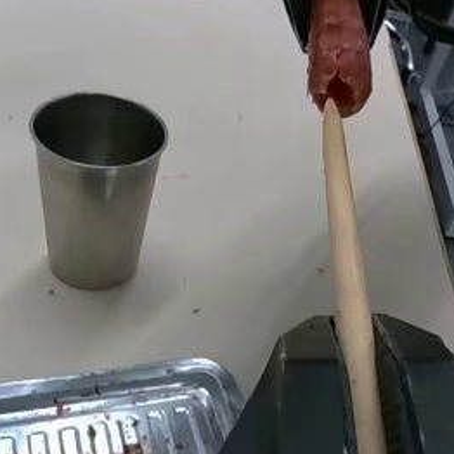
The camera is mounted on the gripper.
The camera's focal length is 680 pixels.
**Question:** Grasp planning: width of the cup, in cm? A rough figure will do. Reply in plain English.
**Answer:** My estimate is 5cm.

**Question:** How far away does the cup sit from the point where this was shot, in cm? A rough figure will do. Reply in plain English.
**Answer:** Depth: 30cm.

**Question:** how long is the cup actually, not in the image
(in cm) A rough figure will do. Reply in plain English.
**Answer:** 10cm end to end.

